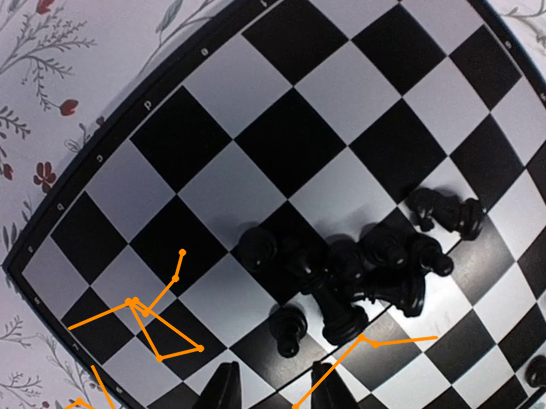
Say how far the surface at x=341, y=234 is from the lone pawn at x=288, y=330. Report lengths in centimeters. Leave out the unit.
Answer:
4.3
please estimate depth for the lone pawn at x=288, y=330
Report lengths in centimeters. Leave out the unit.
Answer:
12.3
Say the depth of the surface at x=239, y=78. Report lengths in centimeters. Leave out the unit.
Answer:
12.4
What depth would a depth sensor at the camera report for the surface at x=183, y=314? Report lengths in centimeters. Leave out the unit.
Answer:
13.4
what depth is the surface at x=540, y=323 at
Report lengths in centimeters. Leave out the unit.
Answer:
13.1
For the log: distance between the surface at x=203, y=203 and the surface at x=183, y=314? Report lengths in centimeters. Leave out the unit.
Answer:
5.0
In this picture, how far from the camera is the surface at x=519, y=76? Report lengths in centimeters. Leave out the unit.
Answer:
12.0
